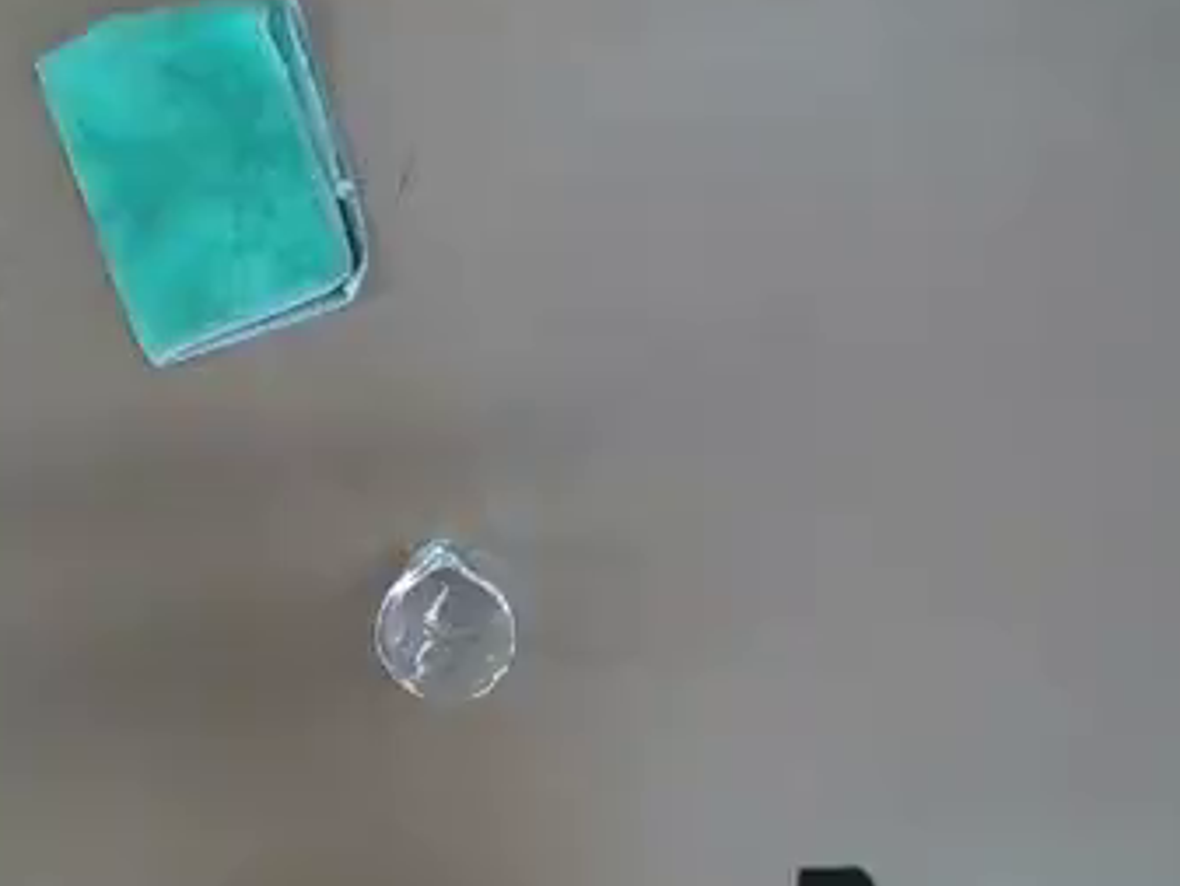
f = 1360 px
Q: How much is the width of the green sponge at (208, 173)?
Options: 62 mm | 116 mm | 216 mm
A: 116 mm
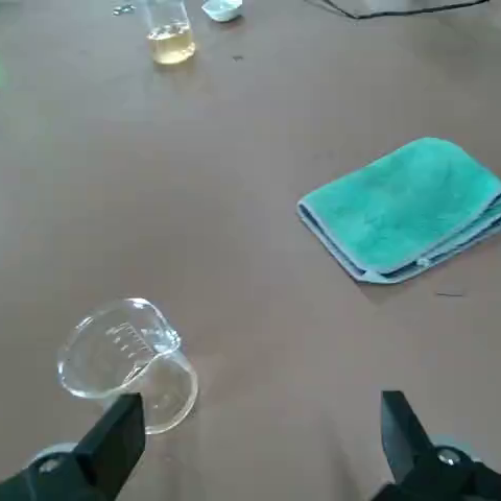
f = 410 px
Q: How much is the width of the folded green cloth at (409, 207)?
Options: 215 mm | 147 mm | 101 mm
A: 147 mm
